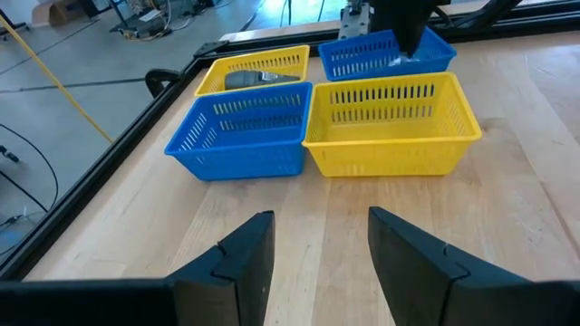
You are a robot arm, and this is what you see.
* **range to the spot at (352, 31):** 520 millimeters
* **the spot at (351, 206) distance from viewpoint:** 283 millimeters
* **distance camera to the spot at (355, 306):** 218 millimeters
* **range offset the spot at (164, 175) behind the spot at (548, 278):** 173 millimeters
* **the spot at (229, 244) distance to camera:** 76 millimeters
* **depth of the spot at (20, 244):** 313 millimeters
